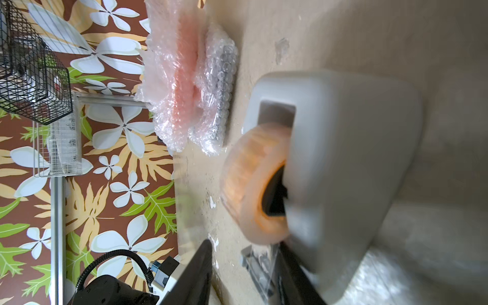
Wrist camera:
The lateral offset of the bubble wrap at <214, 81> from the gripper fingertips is 3.4 cm left.
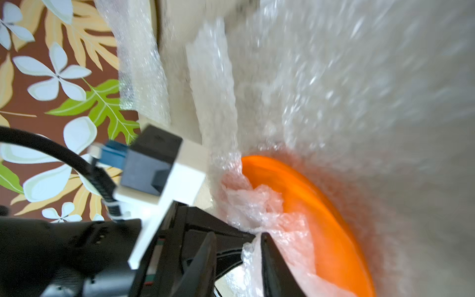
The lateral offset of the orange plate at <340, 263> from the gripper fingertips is 6.8 cm right.
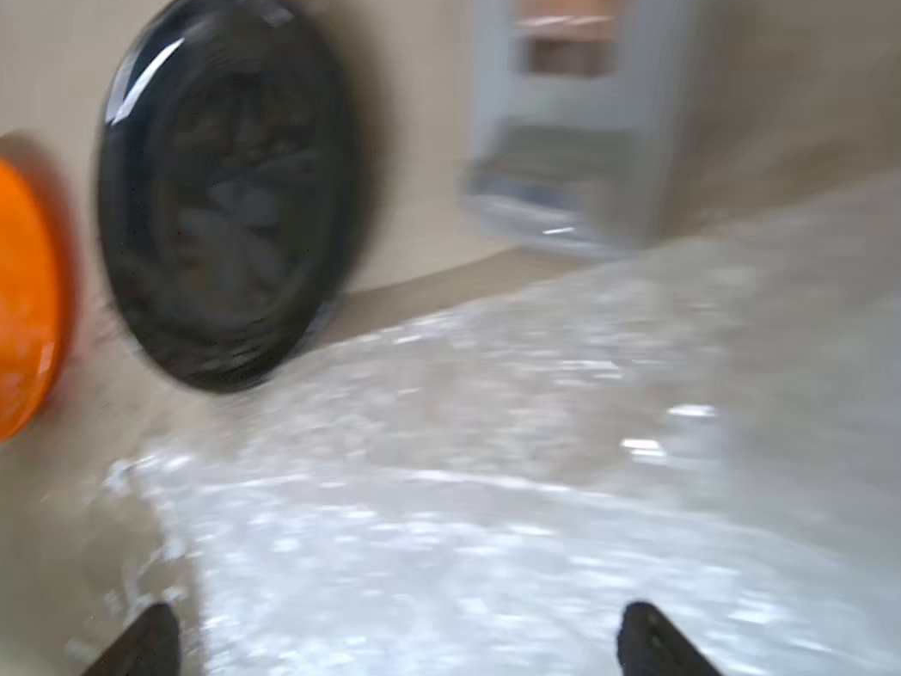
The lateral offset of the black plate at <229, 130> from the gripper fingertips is 7.1 cm left.
